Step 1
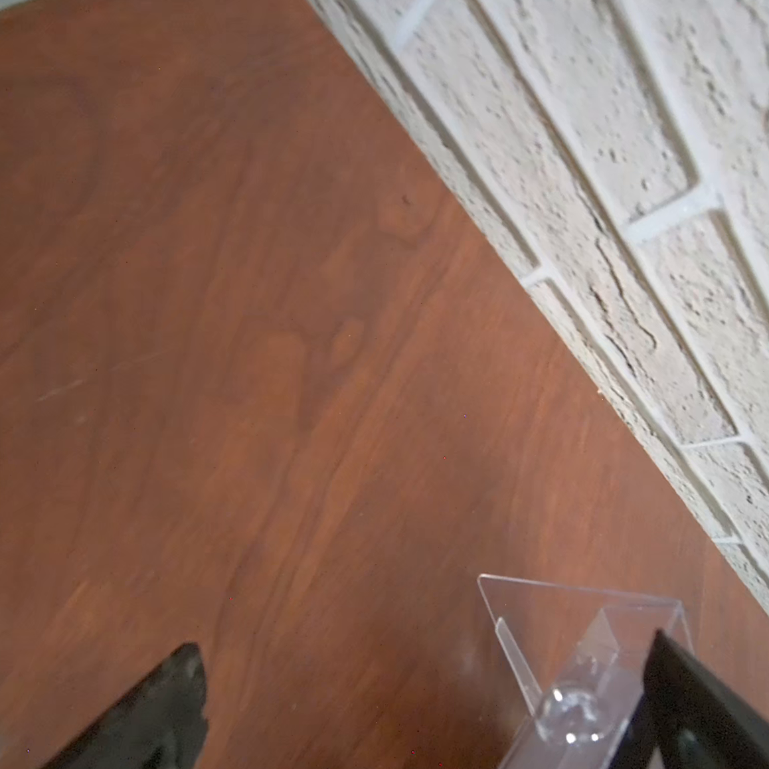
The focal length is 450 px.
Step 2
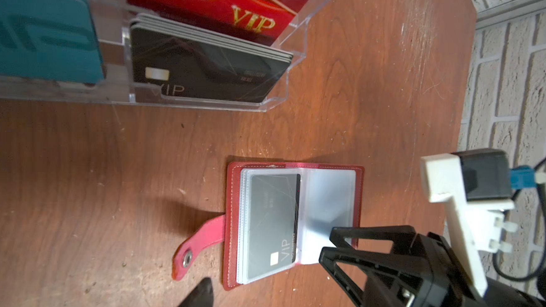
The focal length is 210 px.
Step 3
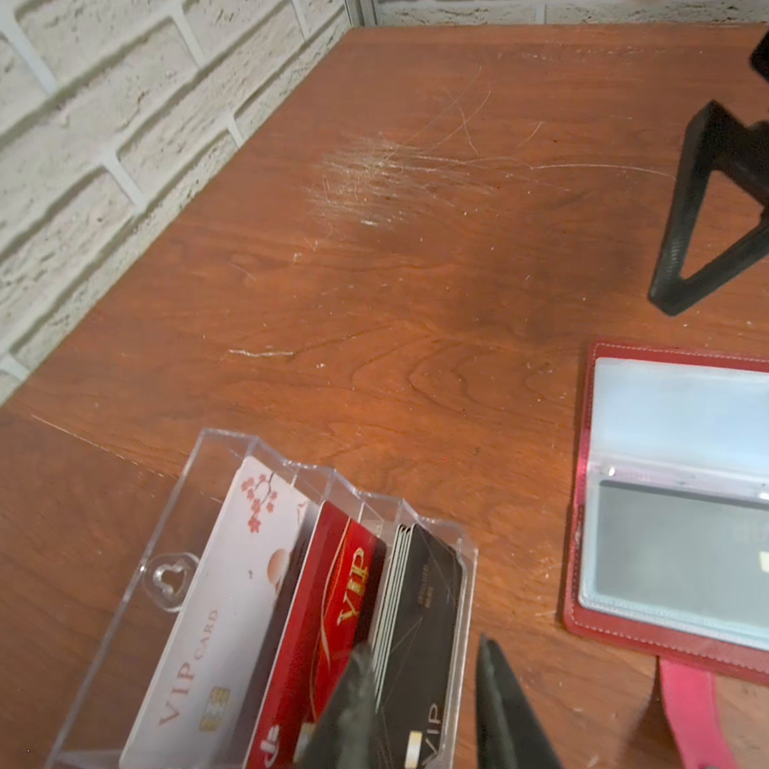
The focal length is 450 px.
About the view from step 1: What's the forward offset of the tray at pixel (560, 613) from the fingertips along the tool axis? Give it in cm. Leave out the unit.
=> 12.3
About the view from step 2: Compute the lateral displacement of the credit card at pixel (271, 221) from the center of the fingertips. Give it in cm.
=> left: 1.5
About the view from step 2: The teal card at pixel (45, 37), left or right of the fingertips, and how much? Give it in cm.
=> left: 9.9
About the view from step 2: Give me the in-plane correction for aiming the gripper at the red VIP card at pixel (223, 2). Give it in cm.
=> left: 3.4; up: 11.1
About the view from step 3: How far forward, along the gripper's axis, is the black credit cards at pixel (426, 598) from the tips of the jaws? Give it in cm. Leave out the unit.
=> 7.5
